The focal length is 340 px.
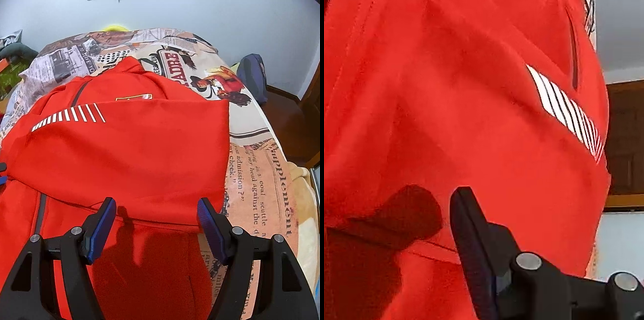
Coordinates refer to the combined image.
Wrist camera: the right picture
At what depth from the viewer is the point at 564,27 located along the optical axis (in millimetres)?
276

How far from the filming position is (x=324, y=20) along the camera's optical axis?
0.306 ft

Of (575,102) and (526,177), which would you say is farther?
(575,102)

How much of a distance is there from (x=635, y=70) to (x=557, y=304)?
242.5 centimetres

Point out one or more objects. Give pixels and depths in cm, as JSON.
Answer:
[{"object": "red jacket", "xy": [328, 31], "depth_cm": 9.5}]

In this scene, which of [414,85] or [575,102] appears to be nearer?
[414,85]

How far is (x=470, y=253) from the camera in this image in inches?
3.80

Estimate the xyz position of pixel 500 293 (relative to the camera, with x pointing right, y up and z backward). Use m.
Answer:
(0.006, -0.033, -0.080)

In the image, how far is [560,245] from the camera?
0.23 meters

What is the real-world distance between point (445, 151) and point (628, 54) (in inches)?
88.15

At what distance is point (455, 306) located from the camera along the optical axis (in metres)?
0.14

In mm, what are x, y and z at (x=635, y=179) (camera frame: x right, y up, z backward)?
(929, -143, -1922)

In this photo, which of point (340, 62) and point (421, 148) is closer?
point (340, 62)

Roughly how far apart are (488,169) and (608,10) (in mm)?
1864

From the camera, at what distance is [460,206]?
0.11 metres

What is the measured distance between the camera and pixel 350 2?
102 millimetres

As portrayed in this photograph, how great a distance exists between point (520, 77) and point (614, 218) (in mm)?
1301

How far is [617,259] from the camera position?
123.0cm
